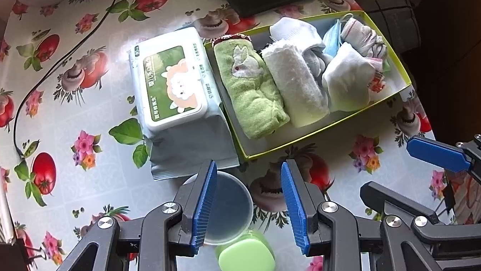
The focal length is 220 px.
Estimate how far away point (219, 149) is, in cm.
22.3
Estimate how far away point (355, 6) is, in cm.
36.2
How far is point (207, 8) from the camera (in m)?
0.337
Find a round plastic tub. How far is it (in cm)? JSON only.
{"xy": [229, 210], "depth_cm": 18.4}
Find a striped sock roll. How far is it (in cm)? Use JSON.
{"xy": [363, 38], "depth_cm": 27.8}
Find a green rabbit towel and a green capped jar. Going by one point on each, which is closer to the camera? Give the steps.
Green rabbit towel: at (249, 92), depth ~ 22.4 cm
Green capped jar: at (247, 258), depth ~ 16.5 cm
Comparison: 16.5 < 22.4
Closer: green capped jar
